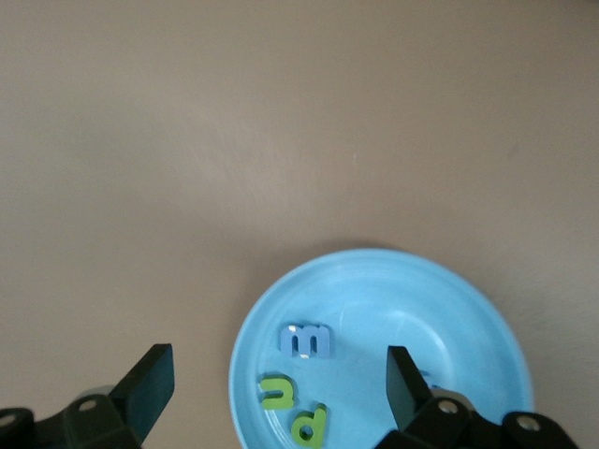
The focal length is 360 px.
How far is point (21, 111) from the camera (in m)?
0.320
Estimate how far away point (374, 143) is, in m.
0.270
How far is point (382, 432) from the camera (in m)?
0.263
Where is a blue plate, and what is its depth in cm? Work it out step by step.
Pixel: (371, 299)
Edge pixels: (229, 376), (502, 320)
Size in the image = sqrt((502 - 229)^2 + (376 - 320)^2) = 279 px
Real size: about 18.7 cm
Depth = focal length * real size / size in the image = 360 * 18.7 / 279 = 24.1 cm
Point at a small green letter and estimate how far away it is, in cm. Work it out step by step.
Pixel: (309, 425)
Edge pixels: (293, 423), (324, 427)
Size in the image = sqrt((324 - 293)^2 + (427 - 423)^2) = 31 px
Real size: about 2.3 cm
Depth = focal length * real size / size in the image = 360 * 2.3 / 31 = 26.7 cm
